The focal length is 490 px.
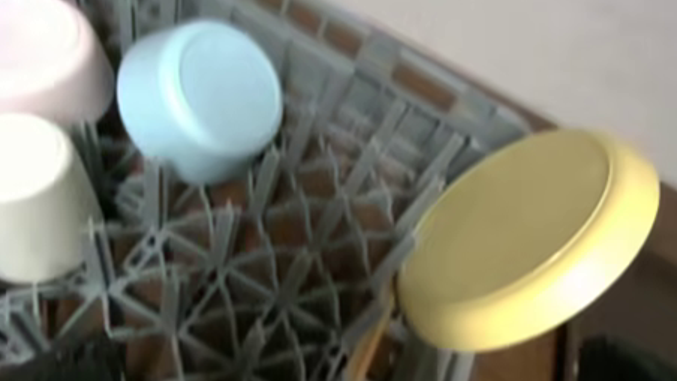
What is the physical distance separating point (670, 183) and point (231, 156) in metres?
0.554

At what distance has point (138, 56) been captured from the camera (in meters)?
0.327

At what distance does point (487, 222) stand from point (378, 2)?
14.02 inches

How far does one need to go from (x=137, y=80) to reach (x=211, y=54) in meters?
0.053

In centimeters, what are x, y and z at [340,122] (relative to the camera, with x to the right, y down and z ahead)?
(0.2, -6.4, 45.8)

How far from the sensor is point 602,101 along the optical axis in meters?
0.556

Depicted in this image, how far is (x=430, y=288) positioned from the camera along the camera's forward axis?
12.00 inches

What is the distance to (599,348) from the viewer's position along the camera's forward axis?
8.8 centimetres

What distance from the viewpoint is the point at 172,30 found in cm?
32.5

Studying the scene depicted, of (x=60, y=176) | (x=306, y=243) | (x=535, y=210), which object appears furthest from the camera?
(x=306, y=243)

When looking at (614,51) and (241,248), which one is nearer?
(241,248)

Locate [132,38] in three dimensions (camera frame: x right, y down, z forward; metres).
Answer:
(-0.185, -0.137, 0.436)

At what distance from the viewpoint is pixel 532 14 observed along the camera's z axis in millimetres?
517

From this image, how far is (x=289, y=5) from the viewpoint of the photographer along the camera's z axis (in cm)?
43.3

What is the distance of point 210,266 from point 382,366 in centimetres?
14.5

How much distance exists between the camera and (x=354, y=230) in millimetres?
399

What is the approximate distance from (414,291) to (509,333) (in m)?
0.077

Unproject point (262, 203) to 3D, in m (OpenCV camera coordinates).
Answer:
(-0.057, 0.010, 0.368)

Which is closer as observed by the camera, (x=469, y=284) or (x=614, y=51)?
(x=469, y=284)

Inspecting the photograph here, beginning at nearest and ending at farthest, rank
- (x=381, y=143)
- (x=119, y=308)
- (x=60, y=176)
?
(x=60, y=176) < (x=119, y=308) < (x=381, y=143)

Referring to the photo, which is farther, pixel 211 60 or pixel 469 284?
pixel 211 60

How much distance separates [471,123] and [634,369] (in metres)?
0.374

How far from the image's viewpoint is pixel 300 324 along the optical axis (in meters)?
0.347
